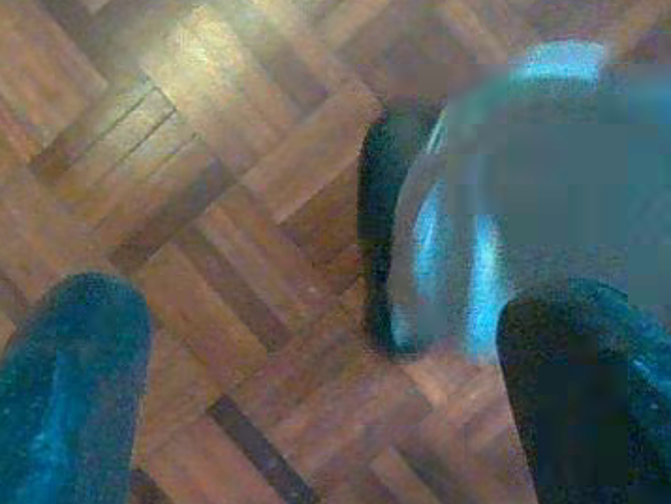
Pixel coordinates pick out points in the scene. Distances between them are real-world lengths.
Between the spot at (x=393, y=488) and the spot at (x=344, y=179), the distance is 0.266 m.
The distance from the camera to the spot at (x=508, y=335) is 0.105 m.
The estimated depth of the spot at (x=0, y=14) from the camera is 0.592 m.
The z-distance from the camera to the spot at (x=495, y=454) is 0.639 m.
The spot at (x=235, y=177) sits 0.610 m from the camera.
